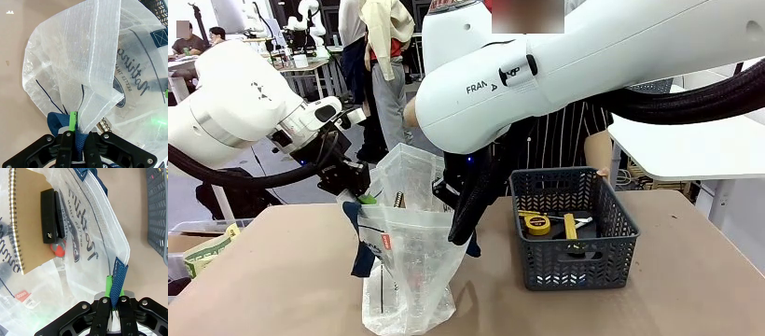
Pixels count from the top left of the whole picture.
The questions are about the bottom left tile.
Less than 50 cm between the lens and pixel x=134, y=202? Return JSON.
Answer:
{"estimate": true}
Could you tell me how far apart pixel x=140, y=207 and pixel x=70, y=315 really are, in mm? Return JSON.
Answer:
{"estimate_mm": 289}
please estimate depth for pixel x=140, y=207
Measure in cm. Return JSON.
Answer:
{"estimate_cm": 28.0}
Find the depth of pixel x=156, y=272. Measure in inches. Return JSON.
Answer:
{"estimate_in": 11.8}
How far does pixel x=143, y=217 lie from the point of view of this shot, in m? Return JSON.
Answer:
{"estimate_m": 0.283}
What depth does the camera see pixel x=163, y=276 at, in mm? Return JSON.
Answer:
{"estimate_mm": 297}
